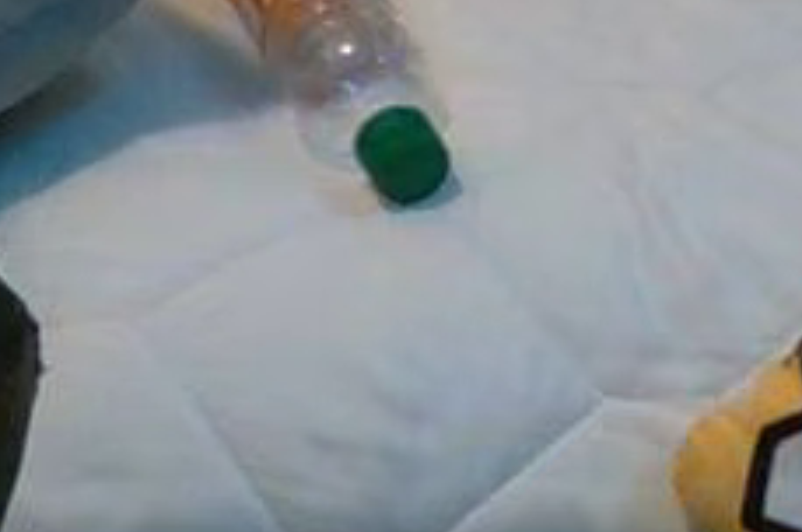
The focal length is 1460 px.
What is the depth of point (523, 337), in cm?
45.6
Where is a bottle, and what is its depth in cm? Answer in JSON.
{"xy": [323, 26], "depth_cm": 52.8}
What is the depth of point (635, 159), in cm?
50.0
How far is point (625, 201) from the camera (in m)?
0.486
